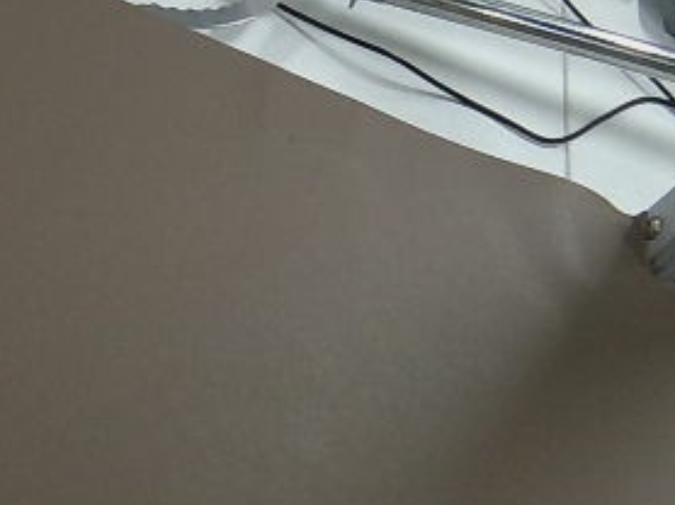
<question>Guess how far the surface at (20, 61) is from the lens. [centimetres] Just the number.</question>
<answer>37.5</answer>
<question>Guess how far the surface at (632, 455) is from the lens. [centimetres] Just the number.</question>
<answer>40.2</answer>
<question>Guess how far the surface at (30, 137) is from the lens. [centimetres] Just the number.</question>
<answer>35.9</answer>
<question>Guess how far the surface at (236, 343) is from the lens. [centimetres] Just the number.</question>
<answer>35.1</answer>
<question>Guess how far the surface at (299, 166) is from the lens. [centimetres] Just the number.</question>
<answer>40.7</answer>
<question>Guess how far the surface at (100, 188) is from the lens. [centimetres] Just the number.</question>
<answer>36.1</answer>
